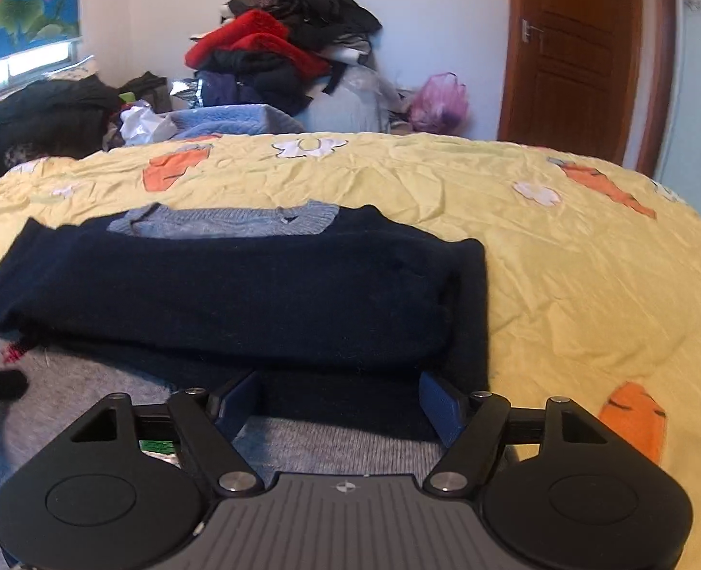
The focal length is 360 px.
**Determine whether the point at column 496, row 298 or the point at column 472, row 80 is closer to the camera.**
It's the point at column 496, row 298.

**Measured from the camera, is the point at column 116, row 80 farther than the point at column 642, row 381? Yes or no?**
Yes

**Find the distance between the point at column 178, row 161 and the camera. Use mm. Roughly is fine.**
About 438 millimeters.

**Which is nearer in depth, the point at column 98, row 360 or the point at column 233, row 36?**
The point at column 98, row 360 is closer to the camera.

